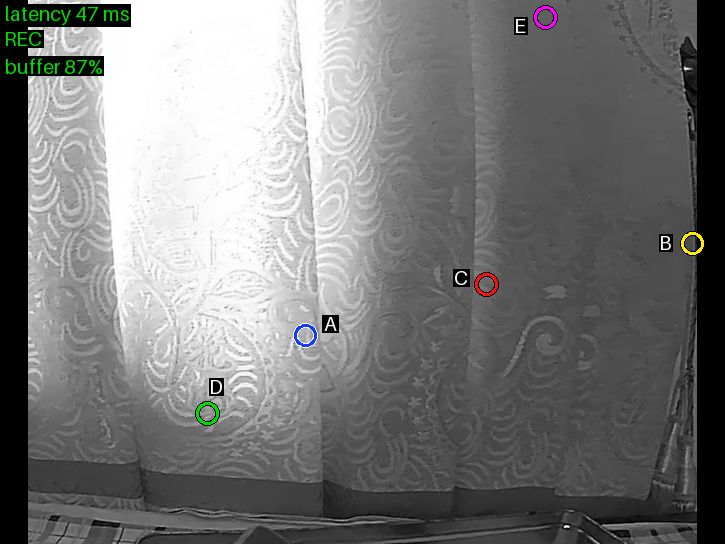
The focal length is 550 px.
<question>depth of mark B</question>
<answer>43.0 centimeters</answer>
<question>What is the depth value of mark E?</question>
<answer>39.0 centimeters</answer>
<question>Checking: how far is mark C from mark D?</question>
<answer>22.7 centimeters</answer>
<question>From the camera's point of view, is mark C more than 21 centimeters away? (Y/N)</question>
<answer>Y</answer>
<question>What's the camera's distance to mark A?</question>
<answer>38.5 centimeters</answer>
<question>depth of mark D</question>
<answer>37.9 centimeters</answer>
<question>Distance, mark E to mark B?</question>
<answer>22.3 centimeters</answer>
